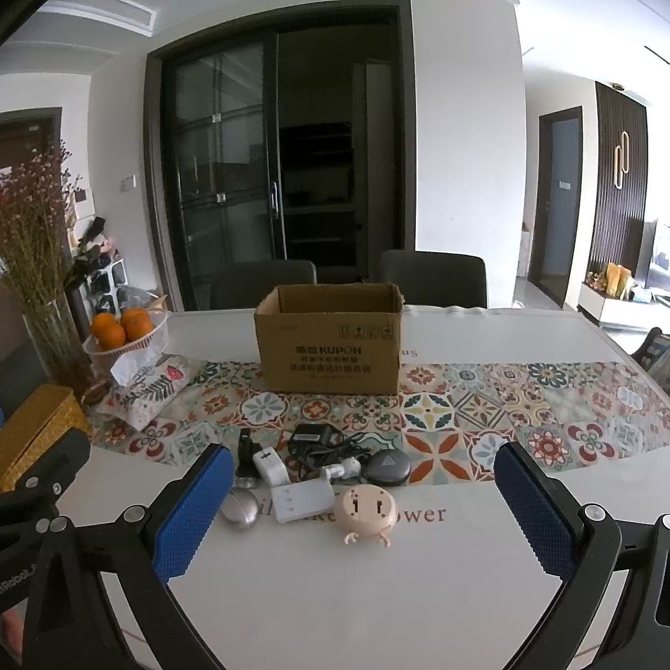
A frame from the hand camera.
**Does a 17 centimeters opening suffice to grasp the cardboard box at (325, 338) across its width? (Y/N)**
N

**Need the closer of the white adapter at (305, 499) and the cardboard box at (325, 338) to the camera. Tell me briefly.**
Should be the white adapter.

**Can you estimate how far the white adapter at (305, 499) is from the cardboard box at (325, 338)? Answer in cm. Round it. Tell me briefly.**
About 24 centimeters apart.

